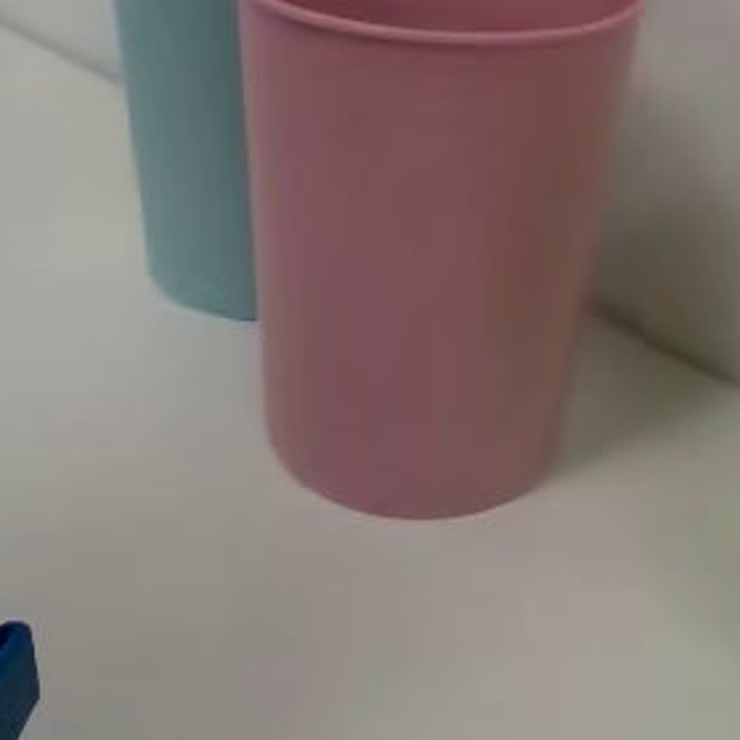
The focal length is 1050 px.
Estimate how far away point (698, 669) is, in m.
0.408
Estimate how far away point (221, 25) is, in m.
0.491
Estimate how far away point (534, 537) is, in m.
0.463
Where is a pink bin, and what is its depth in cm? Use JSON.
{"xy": [433, 234], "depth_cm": 38.6}
